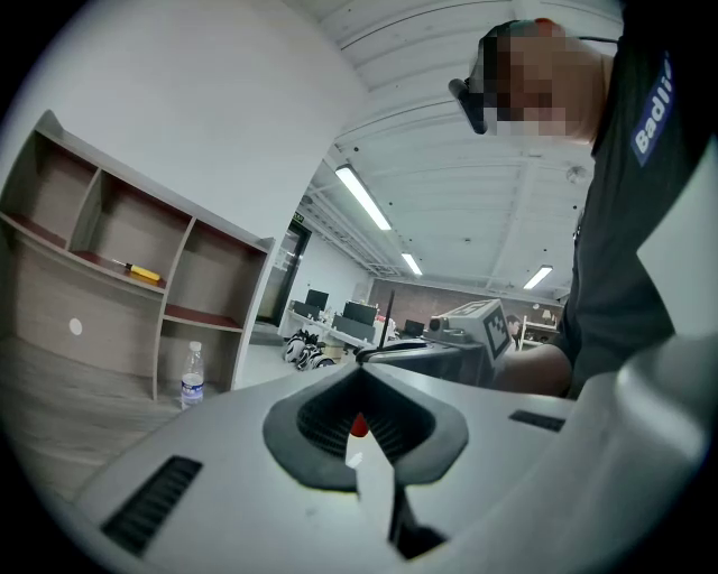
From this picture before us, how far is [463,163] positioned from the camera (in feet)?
4.67

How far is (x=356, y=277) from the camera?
5.18 m

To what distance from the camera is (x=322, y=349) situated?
2.58m

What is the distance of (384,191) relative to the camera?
90.71 inches

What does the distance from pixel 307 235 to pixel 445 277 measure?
12.577ft

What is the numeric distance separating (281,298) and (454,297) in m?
4.49

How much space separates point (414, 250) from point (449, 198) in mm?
1825

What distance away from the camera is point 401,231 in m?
3.23

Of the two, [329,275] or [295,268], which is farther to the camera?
[329,275]

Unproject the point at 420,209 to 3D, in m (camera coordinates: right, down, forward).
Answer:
(0.966, -1.189, 2.427)

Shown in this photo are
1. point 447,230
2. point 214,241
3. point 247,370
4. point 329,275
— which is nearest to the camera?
point 214,241

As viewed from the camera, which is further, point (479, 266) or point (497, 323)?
point (479, 266)

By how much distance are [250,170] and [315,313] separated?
2.90m

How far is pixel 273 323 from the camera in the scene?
346.3cm

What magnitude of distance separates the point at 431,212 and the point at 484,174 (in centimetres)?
102.0

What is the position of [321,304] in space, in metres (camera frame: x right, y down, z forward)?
(-0.738, 0.392, 3.324)

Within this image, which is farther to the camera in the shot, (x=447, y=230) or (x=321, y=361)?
(x=447, y=230)

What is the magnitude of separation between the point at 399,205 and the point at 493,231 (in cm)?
157.8

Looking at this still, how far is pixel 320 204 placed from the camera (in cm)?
279.5

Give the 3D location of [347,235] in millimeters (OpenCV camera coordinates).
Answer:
(-261, -1159, 3898)

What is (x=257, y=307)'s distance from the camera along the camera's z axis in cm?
62.7

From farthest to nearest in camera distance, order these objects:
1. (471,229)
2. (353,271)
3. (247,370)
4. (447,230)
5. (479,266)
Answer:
(353,271) > (479,266) > (447,230) > (471,229) > (247,370)

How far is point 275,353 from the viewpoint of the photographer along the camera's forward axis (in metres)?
2.68
